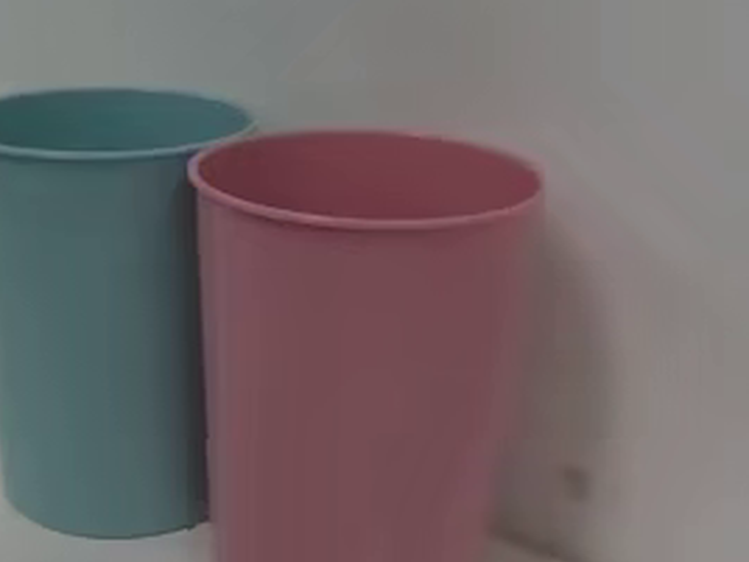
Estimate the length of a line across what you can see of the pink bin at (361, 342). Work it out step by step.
Actual size ≈ 14.3 cm
Edges: (208, 391), (512, 391)
Size in the image = 512 − 208 = 304 px
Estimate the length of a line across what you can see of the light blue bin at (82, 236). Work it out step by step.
Actual size ≈ 26.1 cm
Edges: (102, 90), (102, 535)
Size in the image = 535 − 90 = 445 px
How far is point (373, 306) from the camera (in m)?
0.453
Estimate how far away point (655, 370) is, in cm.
55.1
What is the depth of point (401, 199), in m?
0.573
